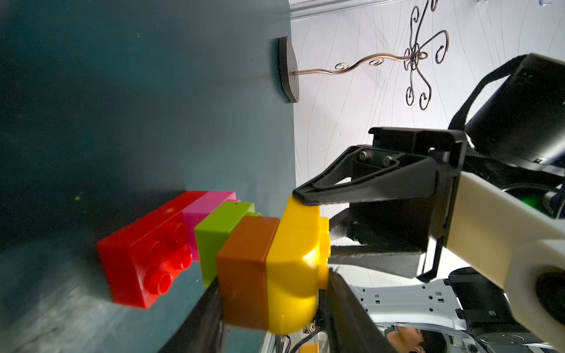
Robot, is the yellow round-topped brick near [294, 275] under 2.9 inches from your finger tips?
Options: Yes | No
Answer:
Yes
